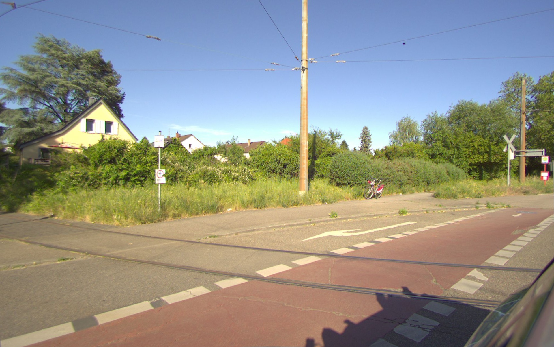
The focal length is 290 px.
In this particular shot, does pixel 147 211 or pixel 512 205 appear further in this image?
pixel 512 205

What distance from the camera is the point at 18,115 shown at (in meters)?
33.5

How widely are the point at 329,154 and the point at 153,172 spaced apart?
13.7 meters

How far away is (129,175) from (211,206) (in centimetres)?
505

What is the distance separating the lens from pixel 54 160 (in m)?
12.4

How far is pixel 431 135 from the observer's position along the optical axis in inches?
1435

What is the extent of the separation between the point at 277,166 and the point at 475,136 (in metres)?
28.8

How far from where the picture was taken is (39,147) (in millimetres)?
26401

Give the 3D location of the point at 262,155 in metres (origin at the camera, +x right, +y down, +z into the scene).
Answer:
(-0.68, -0.87, 17.75)

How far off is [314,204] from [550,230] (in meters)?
7.19

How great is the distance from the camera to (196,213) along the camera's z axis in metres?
8.95

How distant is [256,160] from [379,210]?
348 inches

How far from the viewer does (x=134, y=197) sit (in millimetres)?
9501

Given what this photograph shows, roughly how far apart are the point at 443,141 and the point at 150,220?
35561mm

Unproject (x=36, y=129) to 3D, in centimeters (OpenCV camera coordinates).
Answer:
(-2792, -466, 3374)

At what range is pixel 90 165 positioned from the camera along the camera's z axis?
40.6ft

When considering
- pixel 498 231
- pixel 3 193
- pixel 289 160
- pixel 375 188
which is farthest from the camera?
pixel 289 160

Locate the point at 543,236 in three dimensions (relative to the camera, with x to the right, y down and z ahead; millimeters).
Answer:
(6592, 1548, 6978)

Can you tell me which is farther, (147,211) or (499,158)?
(499,158)

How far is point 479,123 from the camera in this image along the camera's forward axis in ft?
112

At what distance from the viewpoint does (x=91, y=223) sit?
831 centimetres

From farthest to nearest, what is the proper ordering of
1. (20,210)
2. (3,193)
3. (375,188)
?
(375,188)
(3,193)
(20,210)

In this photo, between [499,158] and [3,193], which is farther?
[499,158]
